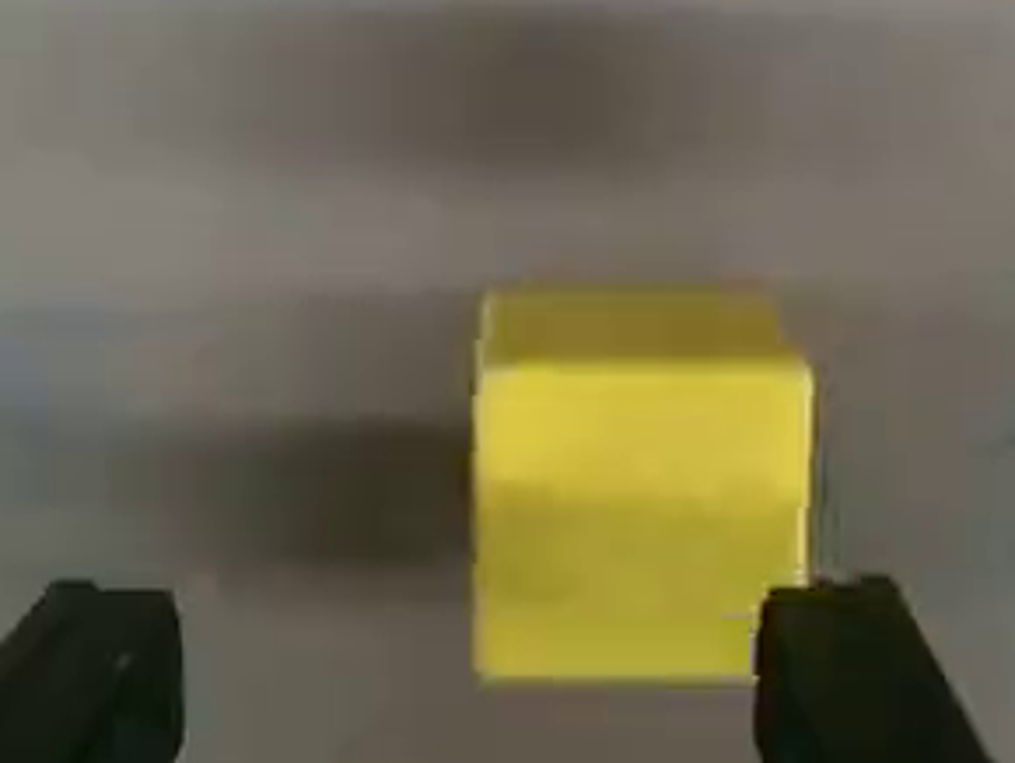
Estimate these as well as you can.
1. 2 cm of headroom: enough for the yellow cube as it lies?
No
